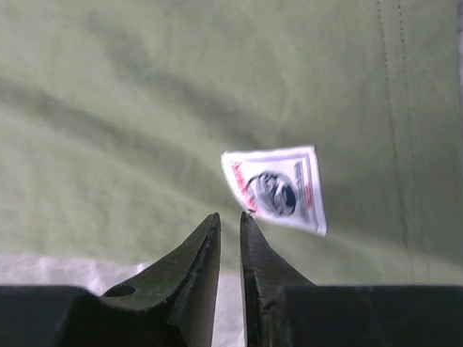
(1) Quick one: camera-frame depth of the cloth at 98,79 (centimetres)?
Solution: Approx. 18.6 centimetres
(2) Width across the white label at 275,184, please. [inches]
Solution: Approx. 1.7 inches
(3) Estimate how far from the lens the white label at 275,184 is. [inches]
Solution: Approx. 6.8 inches
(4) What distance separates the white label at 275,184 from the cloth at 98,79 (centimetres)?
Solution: Approx. 10.4 centimetres
